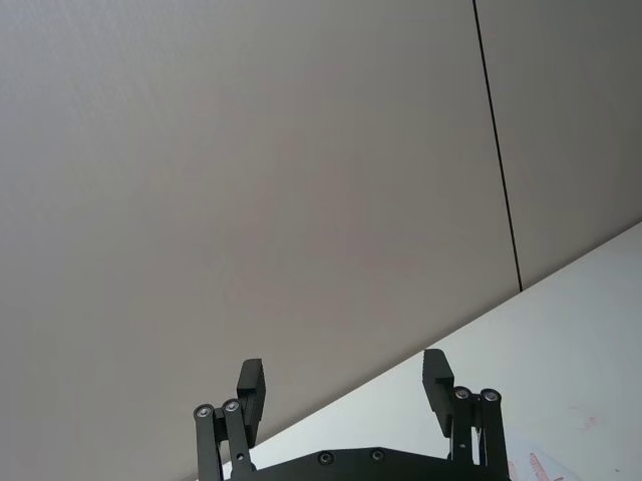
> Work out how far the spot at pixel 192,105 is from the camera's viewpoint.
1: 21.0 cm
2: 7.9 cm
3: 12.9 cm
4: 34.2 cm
4
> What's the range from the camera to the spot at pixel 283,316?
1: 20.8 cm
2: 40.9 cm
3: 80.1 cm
2
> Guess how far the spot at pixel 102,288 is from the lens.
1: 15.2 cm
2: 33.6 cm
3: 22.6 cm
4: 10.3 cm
2
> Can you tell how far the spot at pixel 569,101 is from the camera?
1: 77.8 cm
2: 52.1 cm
2
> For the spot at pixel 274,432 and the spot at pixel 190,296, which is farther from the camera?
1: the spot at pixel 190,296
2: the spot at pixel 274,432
2
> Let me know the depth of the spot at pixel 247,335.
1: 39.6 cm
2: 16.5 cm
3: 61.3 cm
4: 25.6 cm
1
